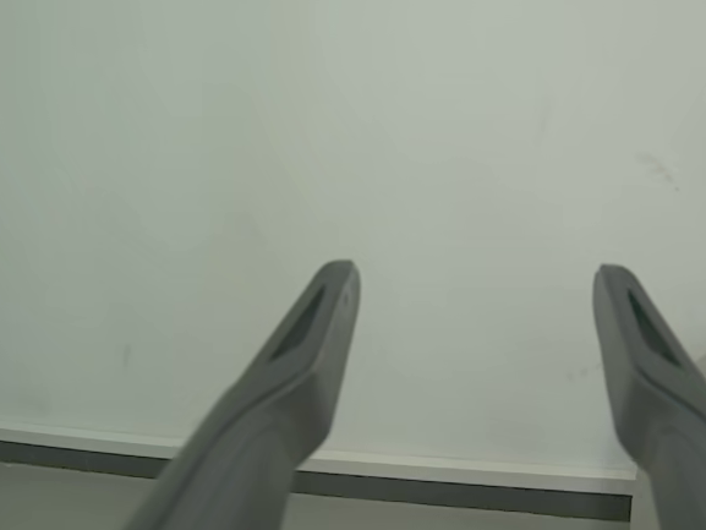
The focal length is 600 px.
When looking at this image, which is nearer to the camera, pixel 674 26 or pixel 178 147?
pixel 674 26

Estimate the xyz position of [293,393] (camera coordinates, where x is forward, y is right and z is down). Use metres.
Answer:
(0.083, -0.008, 0.017)

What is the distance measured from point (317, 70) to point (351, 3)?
0.071m

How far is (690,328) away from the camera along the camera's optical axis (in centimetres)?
55.6

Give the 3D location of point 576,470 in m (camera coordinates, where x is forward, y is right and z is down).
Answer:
(0.675, 0.258, 0.243)

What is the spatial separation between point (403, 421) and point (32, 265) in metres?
0.486

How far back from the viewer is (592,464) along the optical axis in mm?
665

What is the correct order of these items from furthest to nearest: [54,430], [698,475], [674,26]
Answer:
1. [54,430]
2. [674,26]
3. [698,475]

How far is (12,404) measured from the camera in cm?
94.0

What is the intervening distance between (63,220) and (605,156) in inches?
24.04

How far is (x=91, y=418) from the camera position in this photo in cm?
89.9

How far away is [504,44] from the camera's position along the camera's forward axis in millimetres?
510

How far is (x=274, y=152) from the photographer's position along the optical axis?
63.5 cm

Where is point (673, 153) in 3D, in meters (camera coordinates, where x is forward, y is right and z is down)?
(0.493, 0.285, -0.101)

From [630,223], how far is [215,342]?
0.499 metres

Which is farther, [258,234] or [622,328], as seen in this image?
[258,234]

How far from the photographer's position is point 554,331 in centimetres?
61.0

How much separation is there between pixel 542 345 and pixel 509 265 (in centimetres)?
10.0

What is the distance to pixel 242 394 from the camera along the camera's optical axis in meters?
0.083

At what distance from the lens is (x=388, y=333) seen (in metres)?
0.681

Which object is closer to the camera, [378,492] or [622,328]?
[622,328]

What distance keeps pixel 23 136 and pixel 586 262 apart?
24.63 inches

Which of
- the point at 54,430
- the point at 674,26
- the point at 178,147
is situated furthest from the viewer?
the point at 54,430
